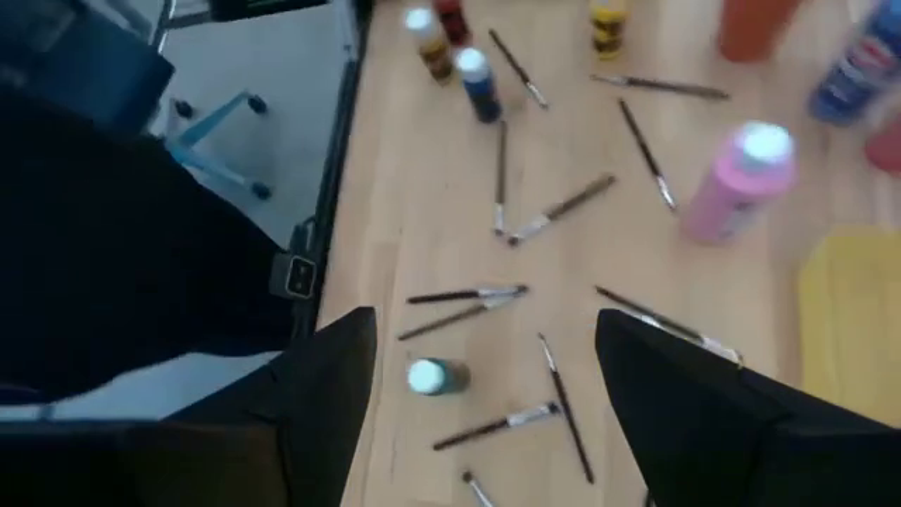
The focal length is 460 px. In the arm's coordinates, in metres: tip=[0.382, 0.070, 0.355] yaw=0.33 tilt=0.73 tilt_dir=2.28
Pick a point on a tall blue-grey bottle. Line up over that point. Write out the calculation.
Tall blue-grey bottle: pixel (865, 71)
Where the gripper would land: (576, 378)
Offset right in the image ≈ 0.245 m
Offset up in the image ≈ 0.232 m
Image right, in the arm's axes = (cos(yaw), sin(yaw)) = (cos(0.33), sin(0.33)) = (0.946, 0.324)
Image up, in the arm's axes = (-sin(yaw), cos(yaw)) = (-0.324, 0.946)
Move = offset right × image right + offset up × image up = 0.245 × (0.946, 0.324) + 0.232 × (-0.324, 0.946) = (0.157, 0.299) m
Goal = tip + move = (0.382, 0.070) + (0.157, 0.299) = (0.539, 0.369) m
Length of the move = √(0.157² + 0.299²) = 0.338 m
Lined up before the move (within 0.02 m)? 0.338 ≥ 0.02, so no
